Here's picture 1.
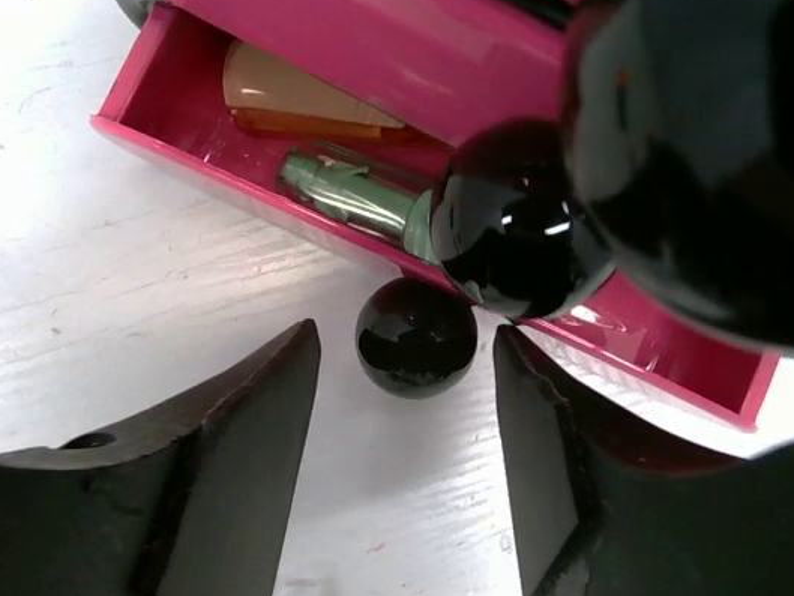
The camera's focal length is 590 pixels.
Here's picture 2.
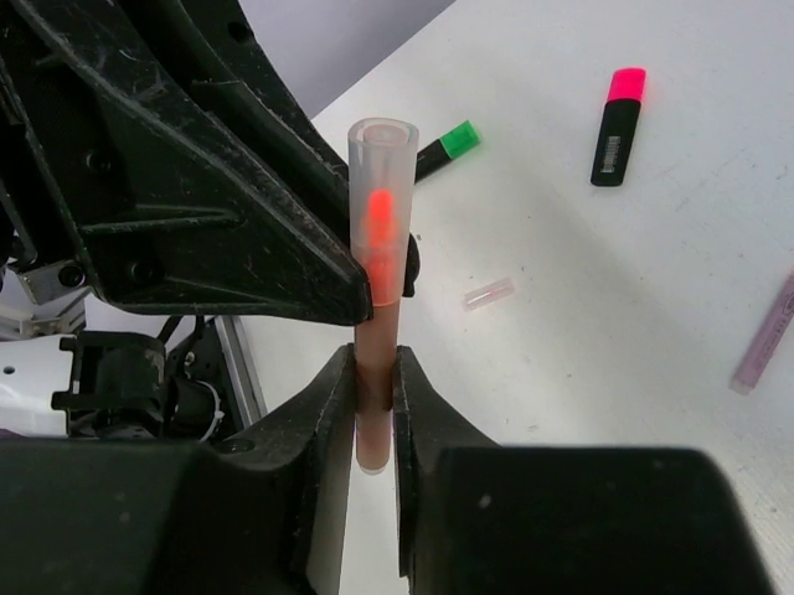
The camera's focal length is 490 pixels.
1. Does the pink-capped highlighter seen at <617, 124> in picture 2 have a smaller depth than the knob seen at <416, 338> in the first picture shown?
Nope.
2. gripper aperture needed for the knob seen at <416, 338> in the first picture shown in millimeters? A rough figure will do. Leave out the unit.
28
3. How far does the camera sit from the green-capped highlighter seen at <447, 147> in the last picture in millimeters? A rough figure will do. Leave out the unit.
458
